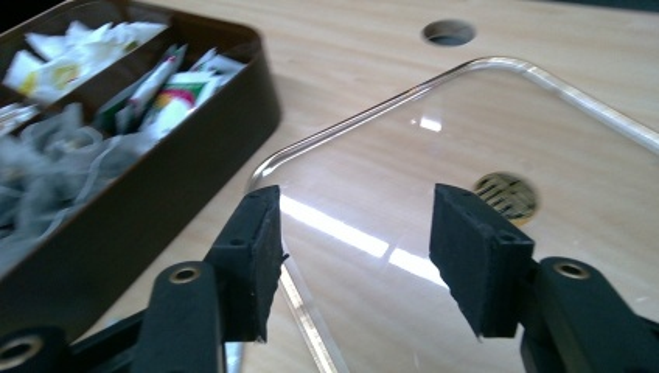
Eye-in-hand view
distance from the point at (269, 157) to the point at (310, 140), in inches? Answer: About 1.3 in.
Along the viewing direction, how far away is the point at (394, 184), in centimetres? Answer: About 22.7 cm.
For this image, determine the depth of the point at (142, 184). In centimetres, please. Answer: About 18.5 cm.
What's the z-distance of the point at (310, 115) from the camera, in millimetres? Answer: About 279 mm.
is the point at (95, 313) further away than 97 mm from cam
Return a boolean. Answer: True
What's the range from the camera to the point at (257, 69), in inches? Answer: About 9.0 in.
